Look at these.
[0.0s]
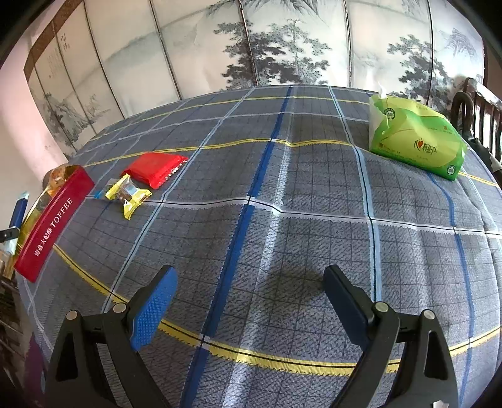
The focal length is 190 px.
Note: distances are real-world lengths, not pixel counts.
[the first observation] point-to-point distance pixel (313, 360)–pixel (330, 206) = 5 in
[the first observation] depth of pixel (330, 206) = 6 in
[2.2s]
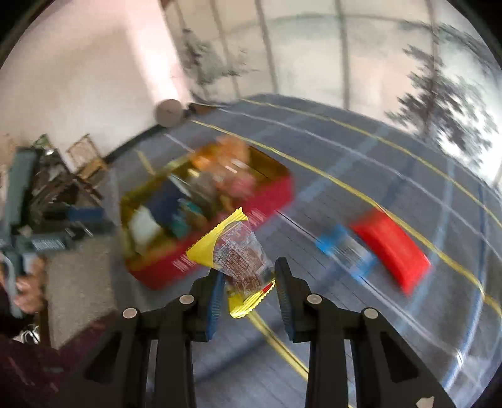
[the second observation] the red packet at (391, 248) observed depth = 7 in
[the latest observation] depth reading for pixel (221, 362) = 6 in
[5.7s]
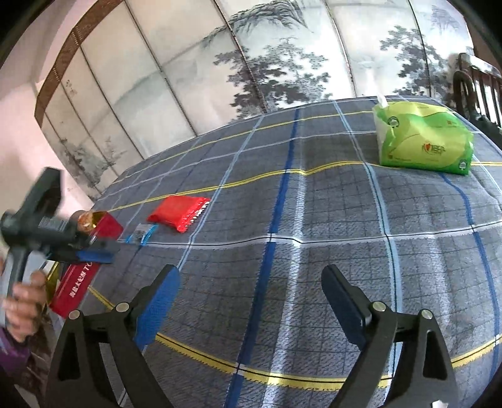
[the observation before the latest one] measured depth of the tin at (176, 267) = 8 in
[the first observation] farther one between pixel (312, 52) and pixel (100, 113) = Pixel (100, 113)
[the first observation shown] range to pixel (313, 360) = 3 in
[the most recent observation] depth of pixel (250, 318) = 5 in
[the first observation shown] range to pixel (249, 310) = 4 in
